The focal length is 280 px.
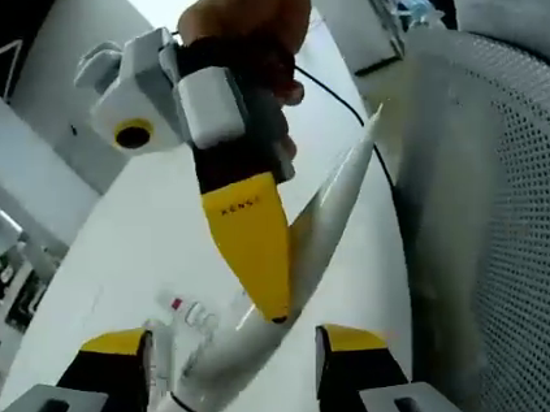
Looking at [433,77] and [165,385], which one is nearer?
[433,77]

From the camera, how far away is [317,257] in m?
0.093

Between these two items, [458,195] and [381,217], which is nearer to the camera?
[458,195]

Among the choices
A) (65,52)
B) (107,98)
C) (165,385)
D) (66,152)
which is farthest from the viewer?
(66,152)

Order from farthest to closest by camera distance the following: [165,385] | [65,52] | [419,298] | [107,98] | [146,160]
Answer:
[65,52] > [146,160] > [165,385] > [419,298] > [107,98]

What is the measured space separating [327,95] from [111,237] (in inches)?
26.15

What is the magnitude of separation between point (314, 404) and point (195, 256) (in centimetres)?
27.7

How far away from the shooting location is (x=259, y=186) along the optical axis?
0.084 m

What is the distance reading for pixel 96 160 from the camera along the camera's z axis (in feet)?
9.742

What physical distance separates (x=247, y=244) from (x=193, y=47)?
9.4 cm

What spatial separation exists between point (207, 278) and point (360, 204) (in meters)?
0.211

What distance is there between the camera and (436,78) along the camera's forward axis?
0.161 meters

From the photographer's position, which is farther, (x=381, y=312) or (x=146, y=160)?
(x=146, y=160)

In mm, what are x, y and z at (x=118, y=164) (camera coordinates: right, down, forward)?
(-1912, -525, 3001)

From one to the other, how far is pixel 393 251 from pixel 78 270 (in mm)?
833

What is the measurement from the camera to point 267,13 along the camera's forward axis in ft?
0.489

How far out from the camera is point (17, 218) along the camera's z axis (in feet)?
6.510

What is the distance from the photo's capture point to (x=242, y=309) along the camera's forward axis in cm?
9.4

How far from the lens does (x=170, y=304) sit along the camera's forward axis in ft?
0.970

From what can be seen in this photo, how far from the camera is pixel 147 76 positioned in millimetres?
120

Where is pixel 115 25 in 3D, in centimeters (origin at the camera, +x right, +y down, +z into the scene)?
(-141.1, -173.2, 186.1)

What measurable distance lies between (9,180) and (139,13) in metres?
2.060

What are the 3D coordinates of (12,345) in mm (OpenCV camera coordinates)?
(-1868, 1076, 1131)
